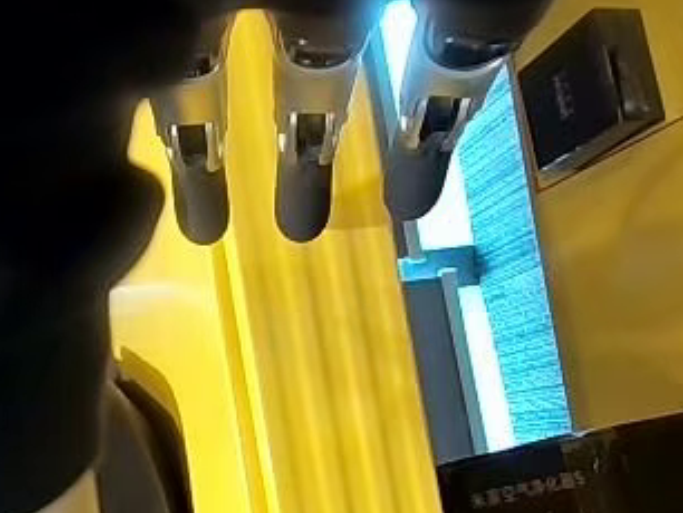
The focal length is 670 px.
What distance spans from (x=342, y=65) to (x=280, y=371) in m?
0.10

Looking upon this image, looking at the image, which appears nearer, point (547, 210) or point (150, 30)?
point (150, 30)

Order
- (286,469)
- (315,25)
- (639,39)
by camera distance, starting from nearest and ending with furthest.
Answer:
(315,25), (286,469), (639,39)

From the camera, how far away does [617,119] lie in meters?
0.59

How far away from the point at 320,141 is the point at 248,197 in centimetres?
5.7

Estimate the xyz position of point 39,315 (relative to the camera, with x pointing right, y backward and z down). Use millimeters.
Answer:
(-29, -61, 5)

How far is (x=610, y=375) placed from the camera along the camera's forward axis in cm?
63.1

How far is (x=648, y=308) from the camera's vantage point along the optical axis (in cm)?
59.4

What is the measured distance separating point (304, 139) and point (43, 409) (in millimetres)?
93

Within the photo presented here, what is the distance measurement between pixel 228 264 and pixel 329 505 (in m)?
0.08

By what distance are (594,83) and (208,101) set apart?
534mm

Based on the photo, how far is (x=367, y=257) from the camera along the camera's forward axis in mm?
206

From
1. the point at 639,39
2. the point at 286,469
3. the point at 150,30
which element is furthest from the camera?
the point at 639,39

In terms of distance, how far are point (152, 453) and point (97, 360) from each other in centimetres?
22.2

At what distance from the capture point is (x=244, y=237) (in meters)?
0.20

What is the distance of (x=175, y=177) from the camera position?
149mm

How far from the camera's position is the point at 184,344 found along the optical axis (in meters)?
0.24

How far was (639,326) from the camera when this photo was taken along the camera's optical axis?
602 mm

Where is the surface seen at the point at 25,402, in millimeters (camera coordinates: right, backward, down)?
(-32, -65, 15)

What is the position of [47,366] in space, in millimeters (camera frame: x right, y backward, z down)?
(-30, -65, 11)

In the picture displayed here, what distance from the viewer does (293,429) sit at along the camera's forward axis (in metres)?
0.20

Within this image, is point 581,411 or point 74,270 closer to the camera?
point 74,270

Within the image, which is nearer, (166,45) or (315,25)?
(166,45)
